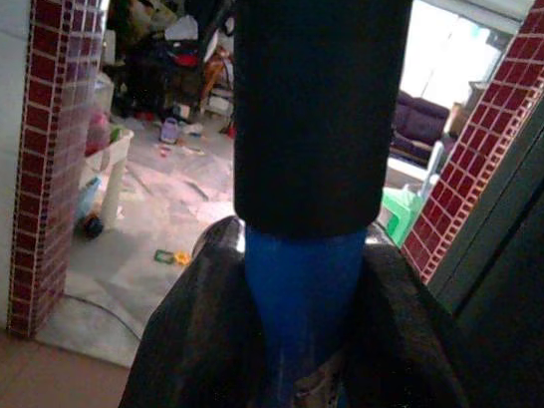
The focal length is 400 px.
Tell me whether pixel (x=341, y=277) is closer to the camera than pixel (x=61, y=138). yes
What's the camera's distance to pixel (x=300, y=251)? about 6 centimeters
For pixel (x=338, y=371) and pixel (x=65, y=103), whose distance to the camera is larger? pixel (x=65, y=103)
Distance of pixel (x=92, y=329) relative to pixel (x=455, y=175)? about 98 centimeters
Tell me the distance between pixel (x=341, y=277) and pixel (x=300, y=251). about 1 centimeter
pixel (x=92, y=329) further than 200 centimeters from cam no
